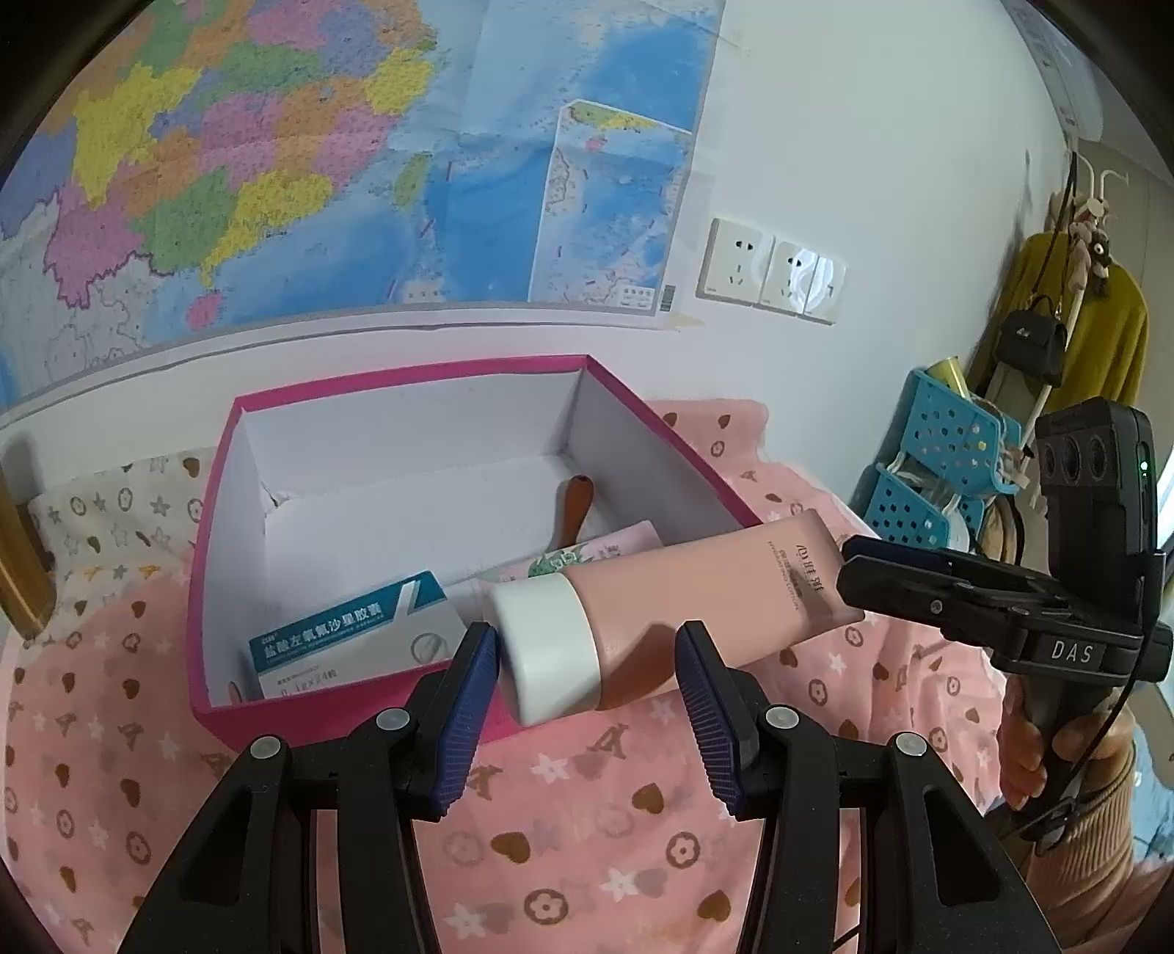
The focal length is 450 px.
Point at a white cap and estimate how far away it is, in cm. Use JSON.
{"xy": [552, 677], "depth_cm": 11.0}
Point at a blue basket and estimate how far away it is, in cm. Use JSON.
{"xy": [952, 435], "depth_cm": 62.5}
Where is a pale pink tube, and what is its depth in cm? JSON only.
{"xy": [588, 634], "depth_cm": 11.6}
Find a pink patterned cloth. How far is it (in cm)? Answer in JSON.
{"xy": [588, 836], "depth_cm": 19.1}
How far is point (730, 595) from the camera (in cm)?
14.2
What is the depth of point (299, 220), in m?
0.222
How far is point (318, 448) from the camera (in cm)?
30.2
